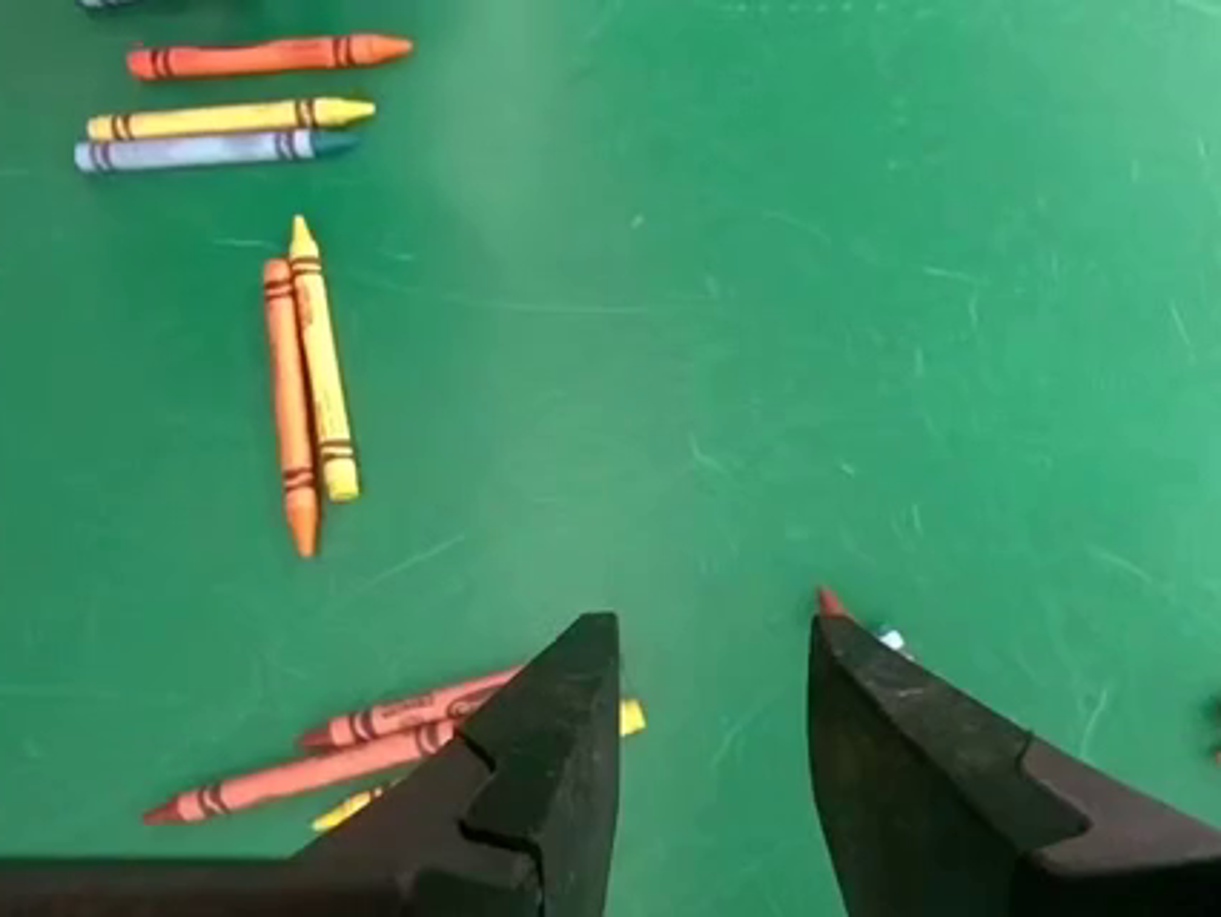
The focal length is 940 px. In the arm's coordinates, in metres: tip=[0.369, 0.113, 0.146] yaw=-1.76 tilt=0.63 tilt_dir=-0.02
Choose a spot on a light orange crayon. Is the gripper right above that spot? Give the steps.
Light orange crayon: at (282, 310)
Going straight down, the gripper lands at: (747, 714)
Error right in the image: about -0.136 m
Error up in the image: about 0.119 m
Image right, in the arm's axes = (cos(yaw), sin(yaw)) = (cos(-1.76), sin(-1.76)) = (-0.188, -0.982)
Image up, in the arm's axes = (-sin(yaw), cos(yaw)) = (0.982, -0.188)
Move = error right * image right + error up * image up = -0.136 * (-0.188, -0.982) + 0.119 * (0.982, -0.188) = (0.142, 0.111) m
Target = tip + move = (0.369, 0.113) + (0.142, 0.111) = (0.511, 0.224) m
Length of the move = sqrt(0.142^2 + 0.111^2) = 0.180 m
Lined up (within 0.02 m)? 0.180 >= 0.02, so no
